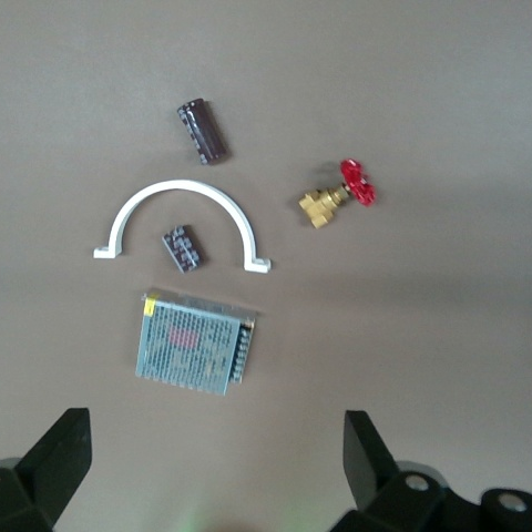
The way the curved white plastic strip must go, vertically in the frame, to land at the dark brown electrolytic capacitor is up.
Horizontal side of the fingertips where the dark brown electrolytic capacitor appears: left
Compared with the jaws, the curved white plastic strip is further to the right in the image.
